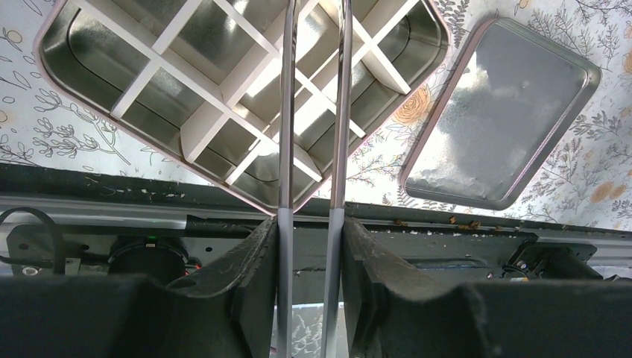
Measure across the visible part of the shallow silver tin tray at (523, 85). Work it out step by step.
True size ≈ 19.3 cm
Edges: (458, 204), (546, 38)
Apparent size = √((546 − 458)² + (204 − 38)²) = 188 px
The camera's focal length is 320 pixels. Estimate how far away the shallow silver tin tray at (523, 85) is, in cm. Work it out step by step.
Depth = focal length × true size / apparent size = 320 × 19.3 / 188 = 32.9 cm
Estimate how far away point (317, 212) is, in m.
0.348
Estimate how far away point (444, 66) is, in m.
0.292
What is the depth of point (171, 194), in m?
0.295
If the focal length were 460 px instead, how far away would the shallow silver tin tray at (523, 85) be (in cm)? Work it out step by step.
Depth = focal length × true size / apparent size = 460 × 19.3 / 188 = 47.2 cm
